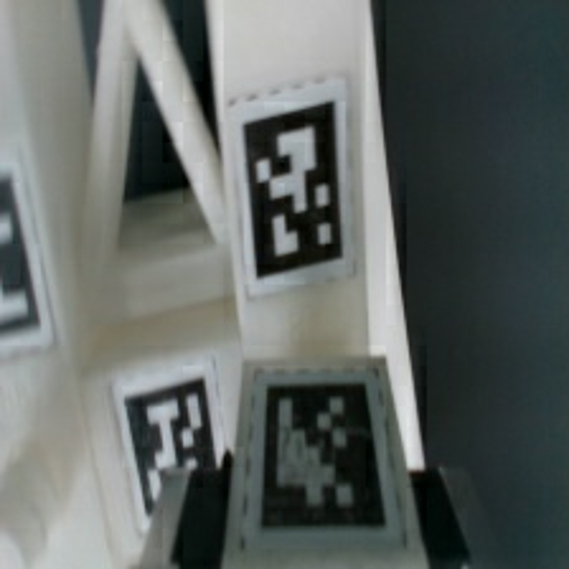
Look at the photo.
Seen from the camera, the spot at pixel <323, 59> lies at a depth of 9 cm.
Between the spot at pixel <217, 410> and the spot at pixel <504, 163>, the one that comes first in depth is the spot at pixel <217, 410>.
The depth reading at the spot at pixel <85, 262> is 10 cm.
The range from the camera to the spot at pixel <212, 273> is 11 cm.
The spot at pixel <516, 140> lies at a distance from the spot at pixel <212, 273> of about 13 cm.
